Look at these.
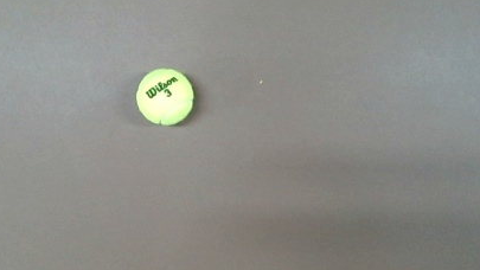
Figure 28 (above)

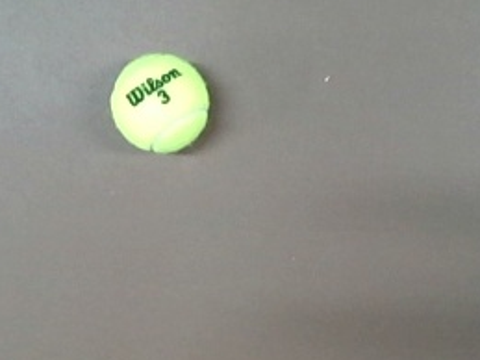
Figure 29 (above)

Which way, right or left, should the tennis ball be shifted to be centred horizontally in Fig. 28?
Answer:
Right
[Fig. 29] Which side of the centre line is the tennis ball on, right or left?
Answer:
Left
